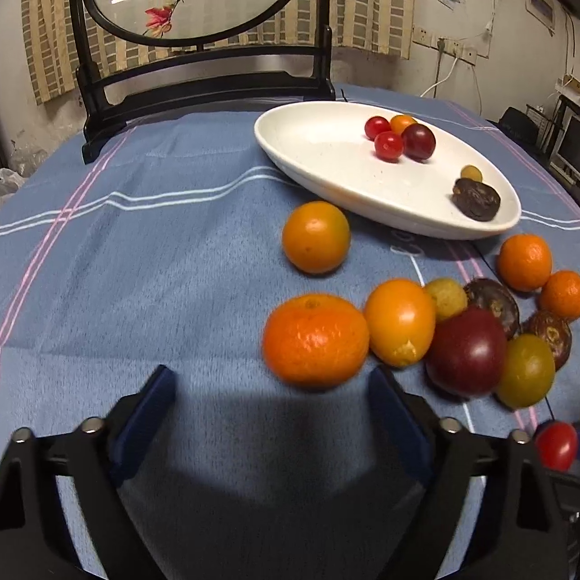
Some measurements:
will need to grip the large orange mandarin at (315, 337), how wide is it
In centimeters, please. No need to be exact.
4 centimeters
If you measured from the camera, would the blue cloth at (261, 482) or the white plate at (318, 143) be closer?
The blue cloth
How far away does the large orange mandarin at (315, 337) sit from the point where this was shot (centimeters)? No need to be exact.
9 centimeters
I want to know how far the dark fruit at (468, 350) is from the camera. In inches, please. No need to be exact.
3 inches
